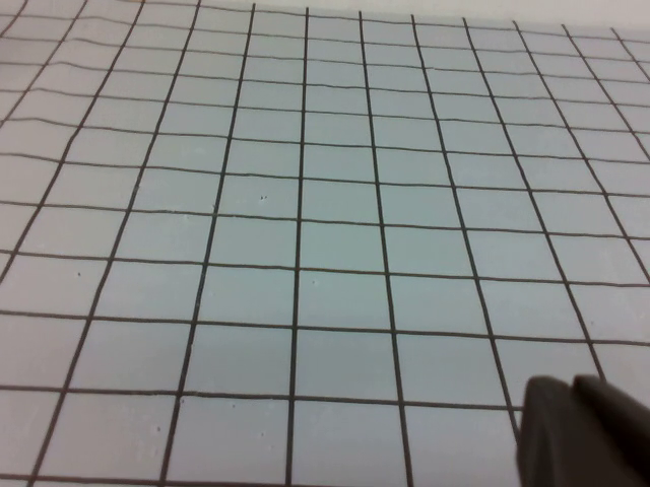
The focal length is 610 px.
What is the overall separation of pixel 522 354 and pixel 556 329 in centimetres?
2.8

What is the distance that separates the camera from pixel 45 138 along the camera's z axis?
1.308ft

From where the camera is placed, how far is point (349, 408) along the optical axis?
0.908 ft

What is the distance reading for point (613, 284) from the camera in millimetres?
350

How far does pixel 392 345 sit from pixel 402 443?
0.052 metres

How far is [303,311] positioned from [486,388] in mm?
96

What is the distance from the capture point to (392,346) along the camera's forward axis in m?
0.304

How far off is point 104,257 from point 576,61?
0.434 m

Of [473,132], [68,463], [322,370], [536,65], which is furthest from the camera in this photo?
[536,65]

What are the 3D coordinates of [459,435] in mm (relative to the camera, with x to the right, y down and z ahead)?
(60, 79, 272)

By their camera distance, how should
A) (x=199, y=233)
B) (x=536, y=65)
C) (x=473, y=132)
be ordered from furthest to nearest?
(x=536, y=65) → (x=473, y=132) → (x=199, y=233)

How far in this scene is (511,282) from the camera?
343mm

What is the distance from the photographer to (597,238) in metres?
0.377

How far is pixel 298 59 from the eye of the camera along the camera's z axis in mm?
504

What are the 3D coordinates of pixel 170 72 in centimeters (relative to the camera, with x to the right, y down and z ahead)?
(-11.6, -14.0, 47.1)

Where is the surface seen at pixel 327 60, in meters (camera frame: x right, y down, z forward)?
(0.004, -0.161, 0.507)

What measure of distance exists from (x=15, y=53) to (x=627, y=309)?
0.459 metres

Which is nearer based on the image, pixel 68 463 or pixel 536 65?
pixel 68 463

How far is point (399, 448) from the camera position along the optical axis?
26.5 cm

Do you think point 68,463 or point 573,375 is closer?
point 68,463

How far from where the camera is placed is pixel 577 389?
0.354 ft

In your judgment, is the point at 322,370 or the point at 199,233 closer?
the point at 322,370

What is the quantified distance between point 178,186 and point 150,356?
127mm
